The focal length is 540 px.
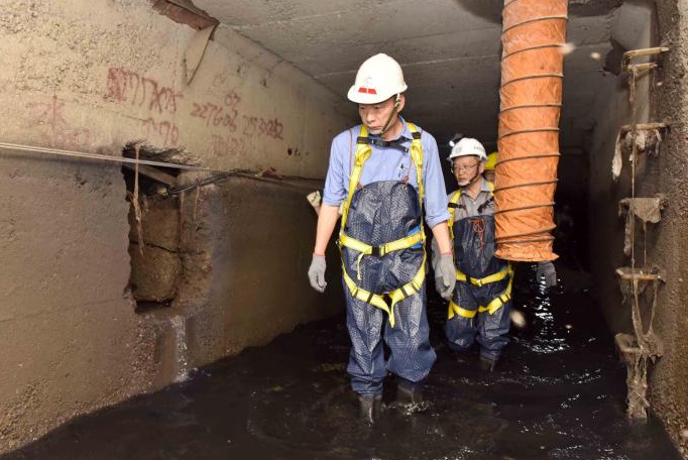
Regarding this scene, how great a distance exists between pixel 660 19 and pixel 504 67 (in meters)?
0.91

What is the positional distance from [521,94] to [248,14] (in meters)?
1.88

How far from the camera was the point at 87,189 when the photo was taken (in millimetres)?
2841

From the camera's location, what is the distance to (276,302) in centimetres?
467

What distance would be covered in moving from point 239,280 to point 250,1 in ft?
6.47

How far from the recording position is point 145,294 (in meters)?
3.73

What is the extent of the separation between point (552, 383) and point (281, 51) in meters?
3.22

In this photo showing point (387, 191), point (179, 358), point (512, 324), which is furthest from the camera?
point (512, 324)

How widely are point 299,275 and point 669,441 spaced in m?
3.25

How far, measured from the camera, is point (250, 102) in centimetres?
432

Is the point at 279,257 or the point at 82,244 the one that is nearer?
the point at 82,244

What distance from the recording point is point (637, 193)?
344cm

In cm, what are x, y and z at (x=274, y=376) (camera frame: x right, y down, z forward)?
(-48, 102, 368)

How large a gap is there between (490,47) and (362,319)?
8.63ft

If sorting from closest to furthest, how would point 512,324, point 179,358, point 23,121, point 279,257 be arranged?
point 23,121 < point 179,358 < point 279,257 < point 512,324

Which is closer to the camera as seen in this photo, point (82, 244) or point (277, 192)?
point (82, 244)

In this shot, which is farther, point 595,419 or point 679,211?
point 595,419

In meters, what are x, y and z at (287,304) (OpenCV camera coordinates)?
(-0.52, 0.67, 4.85)

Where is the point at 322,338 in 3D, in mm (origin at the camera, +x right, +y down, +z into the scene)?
(-196, 978, 4802)

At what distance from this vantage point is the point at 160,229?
3787 millimetres

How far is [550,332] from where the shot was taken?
5286 mm

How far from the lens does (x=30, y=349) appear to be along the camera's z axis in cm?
252

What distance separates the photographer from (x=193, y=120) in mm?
3636
